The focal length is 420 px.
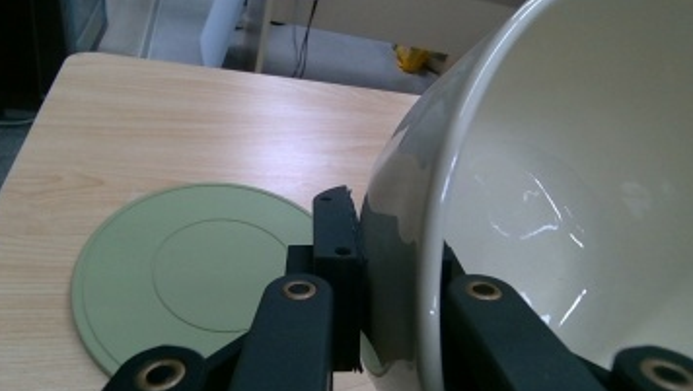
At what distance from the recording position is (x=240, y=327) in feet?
0.722

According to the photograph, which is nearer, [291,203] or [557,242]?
[557,242]

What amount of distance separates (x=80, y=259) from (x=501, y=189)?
0.214 m

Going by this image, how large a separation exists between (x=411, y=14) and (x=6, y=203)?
4.920 ft

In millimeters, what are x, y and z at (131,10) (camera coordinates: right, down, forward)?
(-1029, -885, 1973)

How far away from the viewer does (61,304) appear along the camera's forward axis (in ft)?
0.671

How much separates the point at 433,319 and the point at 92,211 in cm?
25.4

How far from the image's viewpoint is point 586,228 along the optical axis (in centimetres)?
15.8

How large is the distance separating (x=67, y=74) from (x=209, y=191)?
0.191m

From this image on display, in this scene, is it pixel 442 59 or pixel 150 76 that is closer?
pixel 150 76

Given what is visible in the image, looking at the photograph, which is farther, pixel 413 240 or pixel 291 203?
pixel 291 203

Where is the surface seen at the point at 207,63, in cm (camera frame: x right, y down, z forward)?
(-58.6, -55.6, 175.3)

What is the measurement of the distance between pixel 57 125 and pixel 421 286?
33.5 cm

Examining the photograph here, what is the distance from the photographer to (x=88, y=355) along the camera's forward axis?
0.624 feet

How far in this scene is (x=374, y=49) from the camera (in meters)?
2.510

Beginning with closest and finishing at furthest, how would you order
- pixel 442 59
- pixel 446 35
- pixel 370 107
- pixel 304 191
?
1. pixel 304 191
2. pixel 370 107
3. pixel 446 35
4. pixel 442 59

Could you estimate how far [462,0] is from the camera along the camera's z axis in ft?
4.938

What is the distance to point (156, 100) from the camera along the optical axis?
367mm

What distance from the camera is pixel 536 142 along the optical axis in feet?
0.491

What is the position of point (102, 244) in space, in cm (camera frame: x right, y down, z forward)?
(-13.9, 2.8, 23.3)

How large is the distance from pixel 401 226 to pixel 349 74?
213.3 cm

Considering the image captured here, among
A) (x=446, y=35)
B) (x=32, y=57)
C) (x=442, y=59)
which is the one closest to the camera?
(x=32, y=57)

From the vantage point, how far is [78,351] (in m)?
0.190
